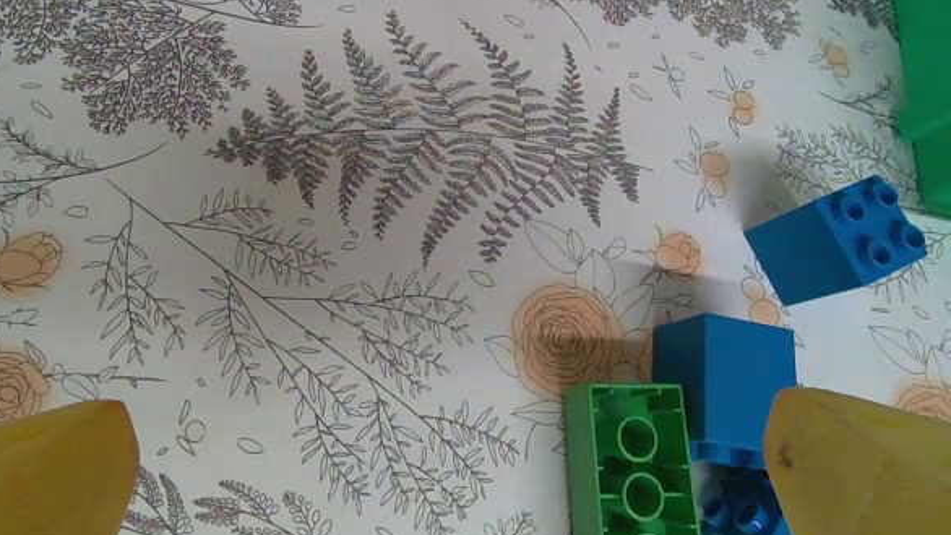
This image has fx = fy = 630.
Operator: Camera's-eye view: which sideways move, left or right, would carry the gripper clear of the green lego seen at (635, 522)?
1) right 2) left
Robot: 2
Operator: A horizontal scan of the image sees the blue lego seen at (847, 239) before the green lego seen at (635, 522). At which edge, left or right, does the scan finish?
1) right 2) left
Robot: 2
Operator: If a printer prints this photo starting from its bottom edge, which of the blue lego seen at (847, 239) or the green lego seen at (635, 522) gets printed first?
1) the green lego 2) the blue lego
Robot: 1
